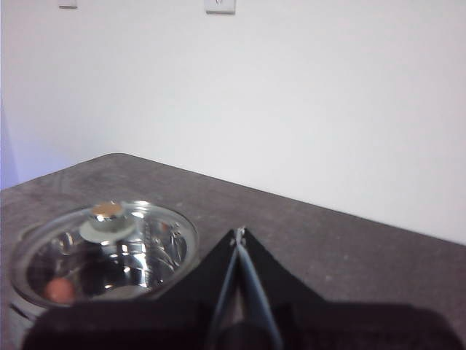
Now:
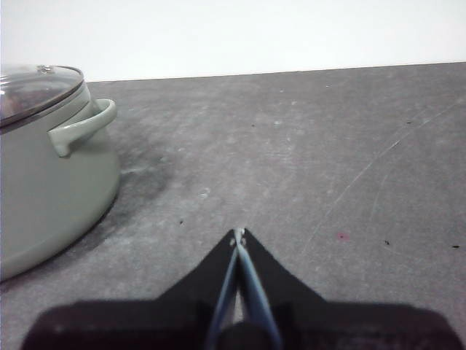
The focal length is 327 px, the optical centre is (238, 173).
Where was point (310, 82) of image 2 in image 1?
[364, 235]
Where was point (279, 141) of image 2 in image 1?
hidden
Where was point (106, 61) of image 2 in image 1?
[200, 159]
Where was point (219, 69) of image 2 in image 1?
[288, 192]
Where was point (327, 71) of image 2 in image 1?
[382, 225]
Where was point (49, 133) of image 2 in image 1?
hidden
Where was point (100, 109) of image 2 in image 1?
hidden
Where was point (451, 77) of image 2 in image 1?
out of view
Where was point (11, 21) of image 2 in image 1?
[137, 109]
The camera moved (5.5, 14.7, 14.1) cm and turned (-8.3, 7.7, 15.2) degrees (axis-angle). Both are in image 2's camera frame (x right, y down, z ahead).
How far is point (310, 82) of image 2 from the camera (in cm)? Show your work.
Same point in image 1: (364, 235)
Lens distortion: small
Corrected for the turn = (364, 235) rotated by (8.3, -7.7, -15.2) degrees = (320, 158)
Disparity in y = 158 - 82 = 76 px
Pixels from centre = 158 - 173 = -15 px
Depth = (focal length * move down - pixels from centre * move ahead) / disparity = (327 * 14.7 - (-15) * 14.1) / 76 = (4806.9 - (-211.5)) / 76 = 5018.4 / 76 = 66.0 cm
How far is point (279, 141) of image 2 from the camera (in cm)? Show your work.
Same point in image 1: hidden, so can't triangulate
Depth by eye ~ 46.5 cm
